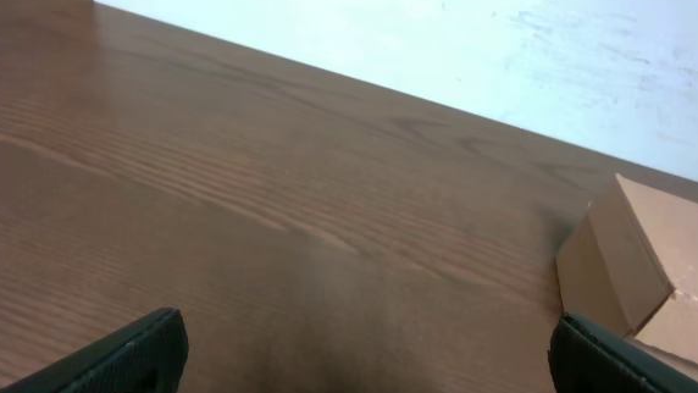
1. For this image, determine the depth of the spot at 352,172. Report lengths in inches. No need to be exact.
16
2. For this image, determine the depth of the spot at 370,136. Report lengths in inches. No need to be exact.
19
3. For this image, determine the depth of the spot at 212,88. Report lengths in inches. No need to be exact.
20
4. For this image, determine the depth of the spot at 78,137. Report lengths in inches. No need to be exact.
15
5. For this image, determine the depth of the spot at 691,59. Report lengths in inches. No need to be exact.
19
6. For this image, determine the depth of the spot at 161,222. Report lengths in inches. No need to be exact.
12
